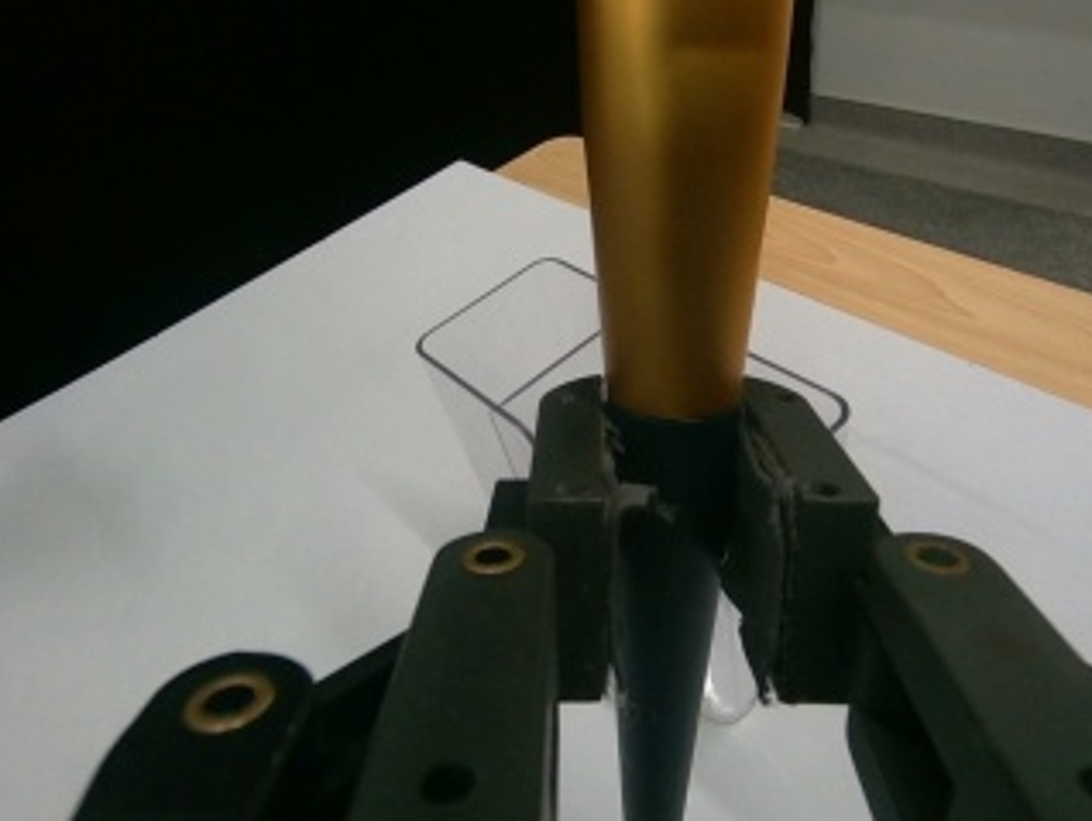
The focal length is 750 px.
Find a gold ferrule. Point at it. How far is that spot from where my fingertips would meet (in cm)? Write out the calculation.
Where the fingertips would meet: pixel (654, 465), depth ≈ 11.2 cm
Gold ferrule: pixel (681, 53), depth ≈ 6.9 cm
Ahead = object depth - fingertip depth = 6.9 - 11.2 = -4.3 cm
Right of the fingertips ≈ -0.1 cm
Down from the fingertips ≈ -4.1 cm
Straight-line distance = √(ahead² + right² + down²) = √((-4.3)² + (-0.1)² + (-4.1)²) = 5.9 cm
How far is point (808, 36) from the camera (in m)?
1.755
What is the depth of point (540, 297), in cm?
26.8
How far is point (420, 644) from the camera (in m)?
0.060
